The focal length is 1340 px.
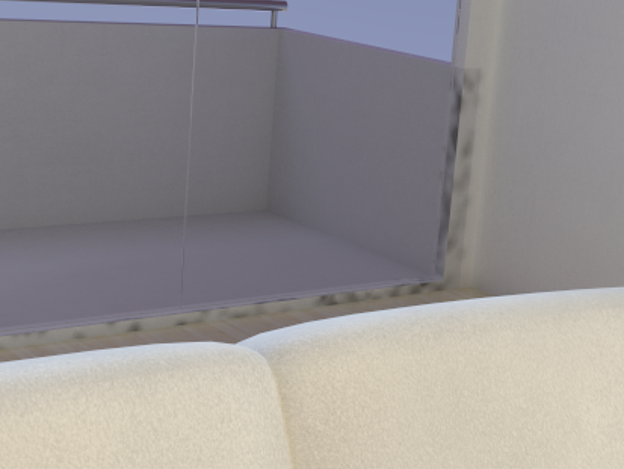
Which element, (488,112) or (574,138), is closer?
(574,138)

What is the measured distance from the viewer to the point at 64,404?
106cm

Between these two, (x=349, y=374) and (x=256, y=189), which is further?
(x=256, y=189)

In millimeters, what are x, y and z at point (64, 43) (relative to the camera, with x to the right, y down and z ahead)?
(-663, -516, 3671)

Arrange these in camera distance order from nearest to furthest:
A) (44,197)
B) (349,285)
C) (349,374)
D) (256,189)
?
1. (349,374)
2. (44,197)
3. (256,189)
4. (349,285)

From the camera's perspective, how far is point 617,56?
4.07m

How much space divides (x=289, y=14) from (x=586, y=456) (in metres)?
2.88

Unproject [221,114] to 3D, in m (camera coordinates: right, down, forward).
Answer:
(-0.27, -0.36, 4.00)

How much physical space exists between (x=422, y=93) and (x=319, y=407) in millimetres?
3292

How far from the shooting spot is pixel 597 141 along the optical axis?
4164 mm

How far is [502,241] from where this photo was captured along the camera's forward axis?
4.56 m

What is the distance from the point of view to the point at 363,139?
4326 mm

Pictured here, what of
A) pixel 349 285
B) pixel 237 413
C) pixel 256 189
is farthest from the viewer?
pixel 349 285

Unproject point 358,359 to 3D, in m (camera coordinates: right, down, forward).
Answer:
(0.04, 0.11, 1.23)

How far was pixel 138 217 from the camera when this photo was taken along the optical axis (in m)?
3.93

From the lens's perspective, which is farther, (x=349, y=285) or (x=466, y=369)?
(x=349, y=285)

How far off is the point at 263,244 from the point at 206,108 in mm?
490

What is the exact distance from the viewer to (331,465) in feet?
3.94

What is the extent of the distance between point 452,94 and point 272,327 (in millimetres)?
1050

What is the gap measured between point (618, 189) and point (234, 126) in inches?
47.2

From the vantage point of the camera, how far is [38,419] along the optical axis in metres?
1.04

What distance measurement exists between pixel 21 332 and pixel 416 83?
4.92ft

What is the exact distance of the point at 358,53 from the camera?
4236 millimetres
